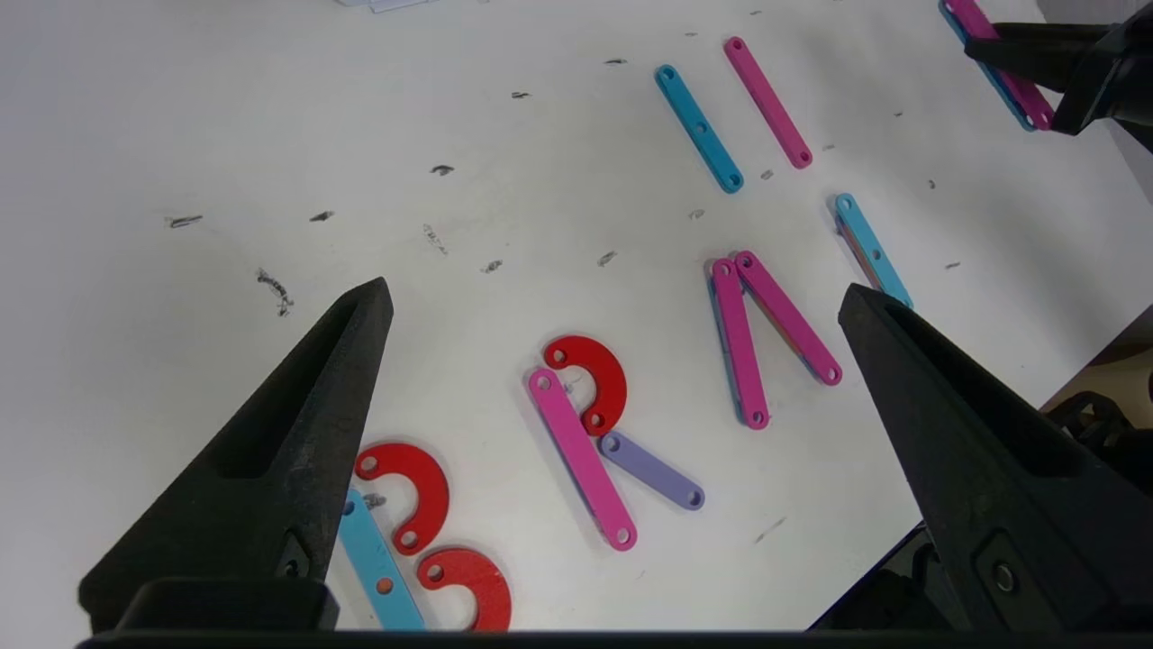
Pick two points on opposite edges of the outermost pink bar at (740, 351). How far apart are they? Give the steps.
True size ≈ 13.1 cm
Edge pixels: (721, 260), (758, 429)
Size in pixels = sqrt((758 - 721)^2 + (429 - 260)^2) = 173 px
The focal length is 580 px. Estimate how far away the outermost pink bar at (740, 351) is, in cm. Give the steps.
Distance = focal length * true size / size in pixels = 580 * 13.1 / 173 = 43.9 cm
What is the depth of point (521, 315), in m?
0.400
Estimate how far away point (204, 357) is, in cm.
33.5
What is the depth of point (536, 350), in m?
0.398
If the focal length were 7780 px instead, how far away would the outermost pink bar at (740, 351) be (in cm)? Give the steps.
Distance = focal length * true size / size in pixels = 7780 * 13.1 / 173 = 589.1 cm
